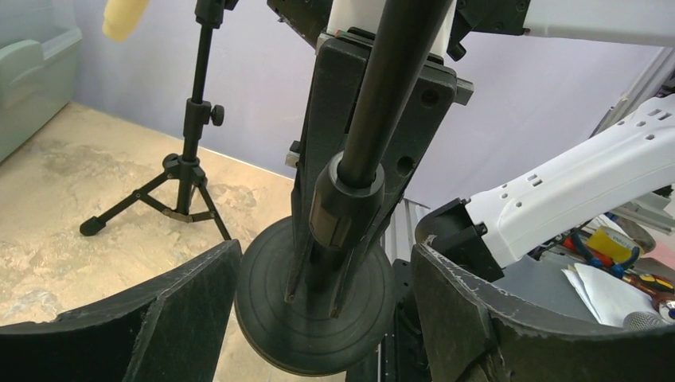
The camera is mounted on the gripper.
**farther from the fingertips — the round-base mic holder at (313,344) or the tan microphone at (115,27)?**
tan microphone

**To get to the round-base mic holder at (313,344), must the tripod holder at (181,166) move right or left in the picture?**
right

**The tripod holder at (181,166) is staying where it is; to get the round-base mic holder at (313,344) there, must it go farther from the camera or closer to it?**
farther

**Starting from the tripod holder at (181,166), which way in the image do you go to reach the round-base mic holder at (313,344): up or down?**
down

